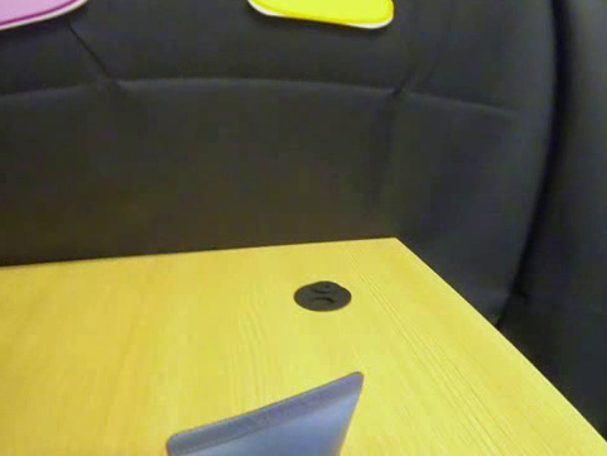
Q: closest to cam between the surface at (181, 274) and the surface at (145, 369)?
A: The surface at (145, 369)
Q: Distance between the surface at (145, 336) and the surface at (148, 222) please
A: 17.3cm
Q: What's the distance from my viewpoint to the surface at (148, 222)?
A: 42.9cm
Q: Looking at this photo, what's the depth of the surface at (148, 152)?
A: 38.8cm
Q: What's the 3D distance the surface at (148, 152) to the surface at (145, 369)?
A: 24.6cm
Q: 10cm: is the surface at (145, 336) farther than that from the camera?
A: Yep
